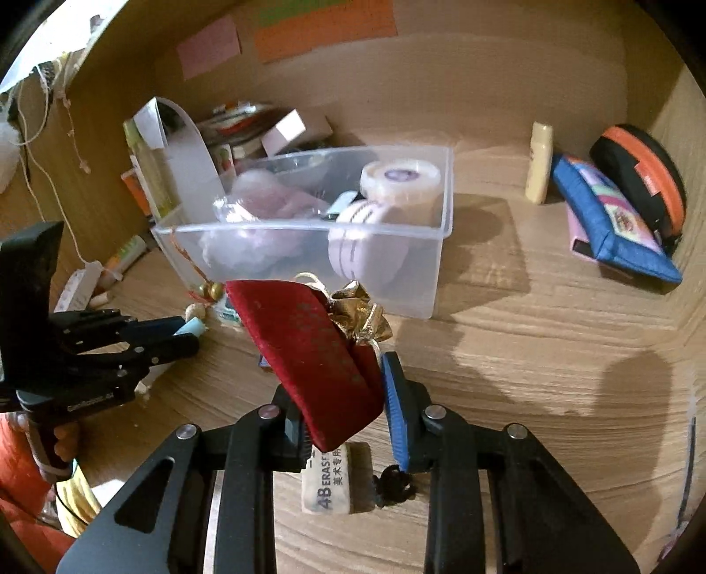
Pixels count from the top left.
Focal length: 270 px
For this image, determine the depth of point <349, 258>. 16.3 cm.
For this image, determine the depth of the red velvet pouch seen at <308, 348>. 9.4 cm.
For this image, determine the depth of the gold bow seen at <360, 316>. 11.6 cm.
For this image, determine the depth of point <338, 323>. 11.0 cm.
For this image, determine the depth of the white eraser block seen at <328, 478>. 10.9 cm.
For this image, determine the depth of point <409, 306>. 17.9 cm.
